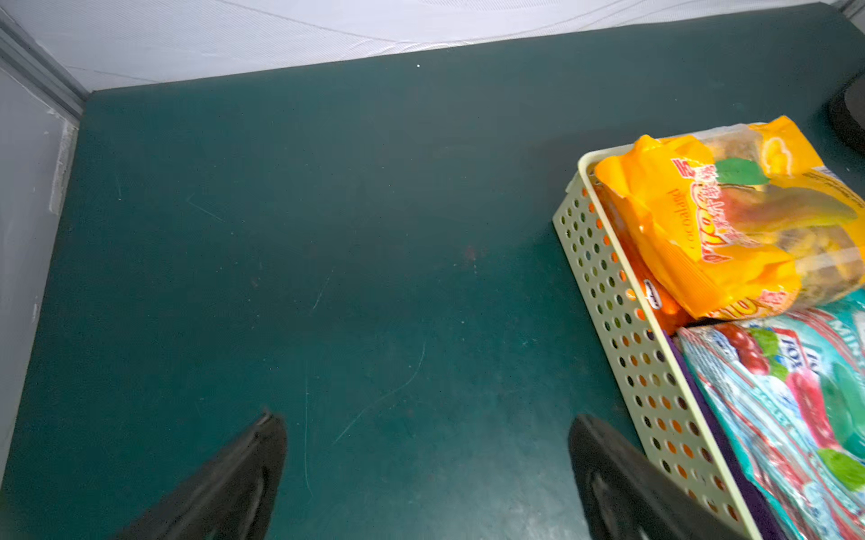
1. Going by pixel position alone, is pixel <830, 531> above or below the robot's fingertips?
below
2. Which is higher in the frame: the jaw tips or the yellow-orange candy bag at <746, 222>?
the yellow-orange candy bag at <746, 222>
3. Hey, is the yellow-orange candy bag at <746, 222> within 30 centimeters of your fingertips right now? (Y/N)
Y
